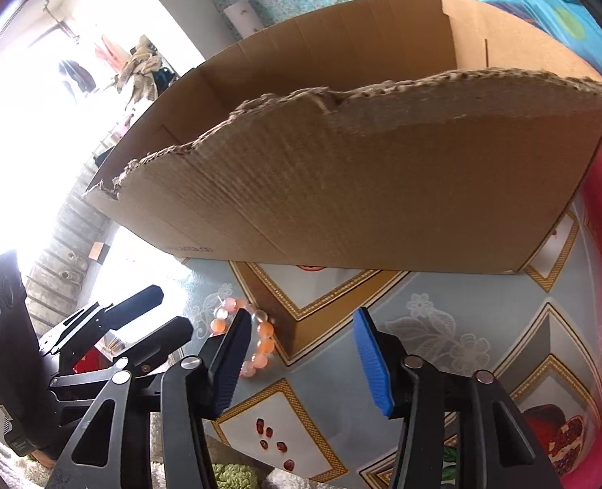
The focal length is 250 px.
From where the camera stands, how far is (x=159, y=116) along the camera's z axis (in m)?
0.23

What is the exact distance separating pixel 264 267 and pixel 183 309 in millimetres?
97

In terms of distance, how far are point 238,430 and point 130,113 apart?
2016mm

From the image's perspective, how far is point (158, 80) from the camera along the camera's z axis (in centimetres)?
145.1

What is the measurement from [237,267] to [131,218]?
0.10 meters

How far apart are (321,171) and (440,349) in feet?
0.38

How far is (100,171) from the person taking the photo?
0.592 feet

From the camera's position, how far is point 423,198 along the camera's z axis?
0.08m

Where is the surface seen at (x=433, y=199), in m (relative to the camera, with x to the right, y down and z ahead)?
(0.045, -0.016, 0.075)

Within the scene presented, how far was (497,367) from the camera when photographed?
93 millimetres

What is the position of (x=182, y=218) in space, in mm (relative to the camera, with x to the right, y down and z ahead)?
(-74, -17, 142)

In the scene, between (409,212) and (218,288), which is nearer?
(409,212)

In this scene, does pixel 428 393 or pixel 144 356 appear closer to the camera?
pixel 428 393

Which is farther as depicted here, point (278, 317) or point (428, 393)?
point (278, 317)

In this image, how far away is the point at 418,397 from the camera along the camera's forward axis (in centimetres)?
5.9

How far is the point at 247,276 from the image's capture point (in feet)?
0.65

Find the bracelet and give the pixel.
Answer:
[253, 336]

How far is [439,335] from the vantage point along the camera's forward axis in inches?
4.68
